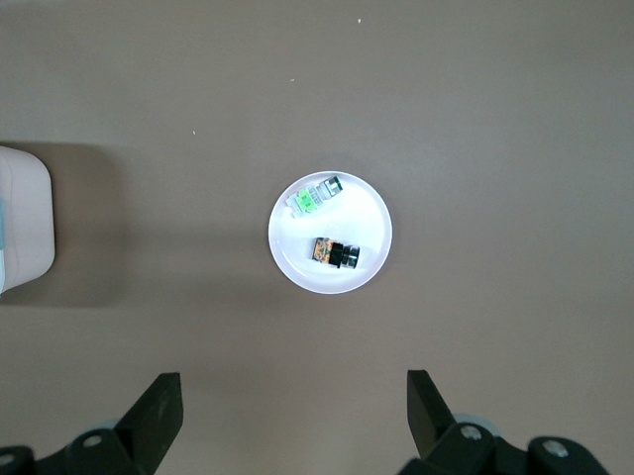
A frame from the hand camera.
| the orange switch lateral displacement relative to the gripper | 38 mm to the right |
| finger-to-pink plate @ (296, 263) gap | 424 mm |
